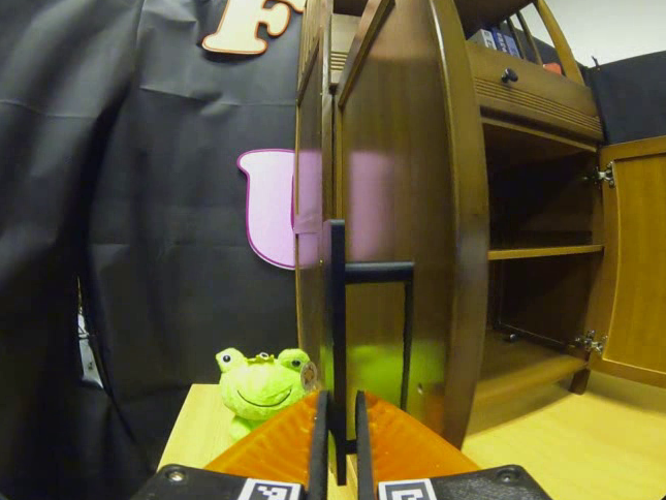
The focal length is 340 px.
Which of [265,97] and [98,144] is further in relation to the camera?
[265,97]

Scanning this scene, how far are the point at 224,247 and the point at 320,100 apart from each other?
0.438m

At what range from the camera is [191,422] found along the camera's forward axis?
49.6 cm

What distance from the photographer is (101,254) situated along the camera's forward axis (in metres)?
0.466

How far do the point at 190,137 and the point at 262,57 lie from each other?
30.3 cm

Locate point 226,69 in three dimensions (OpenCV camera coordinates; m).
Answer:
(-0.257, -0.484, 0.648)

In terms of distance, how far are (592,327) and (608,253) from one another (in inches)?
6.98

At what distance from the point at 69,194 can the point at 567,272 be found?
0.915 m

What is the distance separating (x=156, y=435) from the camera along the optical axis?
532 millimetres

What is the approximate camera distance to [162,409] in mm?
560

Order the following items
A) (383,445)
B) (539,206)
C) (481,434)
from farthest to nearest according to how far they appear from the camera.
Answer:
(539,206)
(481,434)
(383,445)

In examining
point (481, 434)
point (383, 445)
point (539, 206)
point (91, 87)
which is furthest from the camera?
point (539, 206)

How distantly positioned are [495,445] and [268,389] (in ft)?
1.274

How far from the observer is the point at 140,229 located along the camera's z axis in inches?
21.52

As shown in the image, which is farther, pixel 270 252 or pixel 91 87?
pixel 270 252

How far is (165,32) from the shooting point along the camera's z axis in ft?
1.789

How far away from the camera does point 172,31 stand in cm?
55.8

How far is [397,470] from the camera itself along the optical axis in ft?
0.242

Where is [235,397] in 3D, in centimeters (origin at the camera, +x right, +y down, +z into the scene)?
(-13.3, 22.8, 39.7)

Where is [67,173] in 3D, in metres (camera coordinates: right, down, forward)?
(-0.382, -0.122, 0.347)

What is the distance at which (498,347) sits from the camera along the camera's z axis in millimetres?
687

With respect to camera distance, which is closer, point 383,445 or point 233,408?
point 383,445

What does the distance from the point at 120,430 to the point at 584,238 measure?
3.370 ft
